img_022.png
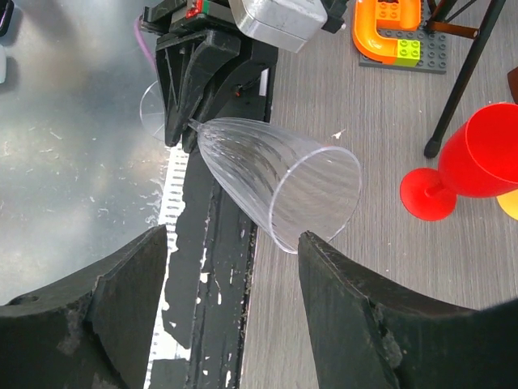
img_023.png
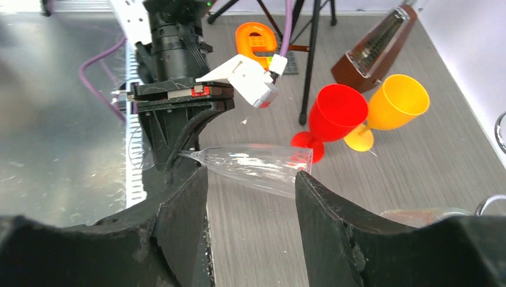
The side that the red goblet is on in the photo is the right.
